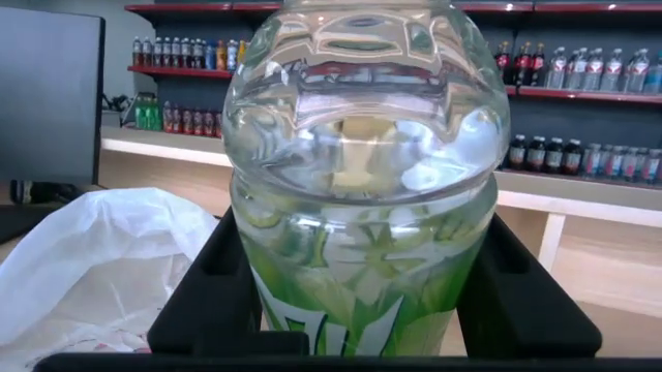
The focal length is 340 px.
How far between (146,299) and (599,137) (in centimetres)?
204.8

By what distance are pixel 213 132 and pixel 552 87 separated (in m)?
1.74

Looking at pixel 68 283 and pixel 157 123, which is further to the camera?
pixel 157 123

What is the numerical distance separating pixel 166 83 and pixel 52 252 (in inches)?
79.50

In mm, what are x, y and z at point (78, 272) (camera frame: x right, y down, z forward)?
(-320, 110, 425)

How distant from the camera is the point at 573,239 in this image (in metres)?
0.48

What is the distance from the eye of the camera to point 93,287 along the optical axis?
433 millimetres

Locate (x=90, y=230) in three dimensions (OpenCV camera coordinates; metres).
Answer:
(-0.307, 0.058, 0.430)

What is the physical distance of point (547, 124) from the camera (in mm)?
1732

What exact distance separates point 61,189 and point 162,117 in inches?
58.45

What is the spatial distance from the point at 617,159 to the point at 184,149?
180.0 cm

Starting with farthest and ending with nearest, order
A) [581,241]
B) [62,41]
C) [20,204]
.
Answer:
[20,204]
[62,41]
[581,241]

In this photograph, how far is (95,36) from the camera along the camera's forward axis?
0.57m

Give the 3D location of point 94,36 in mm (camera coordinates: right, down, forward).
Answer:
(-401, -253, 571)

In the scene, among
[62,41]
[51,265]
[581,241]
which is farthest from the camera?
[62,41]

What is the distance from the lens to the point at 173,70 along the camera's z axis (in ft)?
6.32

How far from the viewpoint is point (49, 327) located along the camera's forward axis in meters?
0.37

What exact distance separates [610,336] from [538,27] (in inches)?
62.28

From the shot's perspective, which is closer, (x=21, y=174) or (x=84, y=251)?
(x=84, y=251)

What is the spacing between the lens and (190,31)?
1952mm

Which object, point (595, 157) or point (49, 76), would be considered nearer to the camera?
point (49, 76)

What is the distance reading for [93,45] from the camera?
0.57 meters

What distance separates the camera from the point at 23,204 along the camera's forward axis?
0.71m
